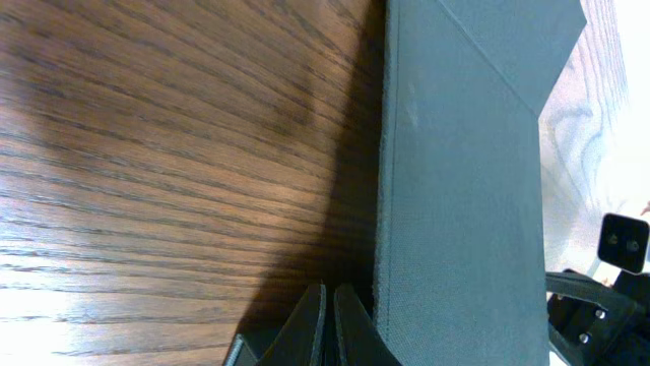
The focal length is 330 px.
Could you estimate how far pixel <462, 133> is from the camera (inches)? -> About 6.0 in.
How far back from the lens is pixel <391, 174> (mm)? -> About 113 mm.
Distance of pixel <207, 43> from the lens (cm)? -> About 9.6 cm.
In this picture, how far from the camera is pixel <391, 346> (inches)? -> About 4.0 in.
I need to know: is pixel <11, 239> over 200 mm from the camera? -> No.
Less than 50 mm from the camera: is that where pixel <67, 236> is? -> No.
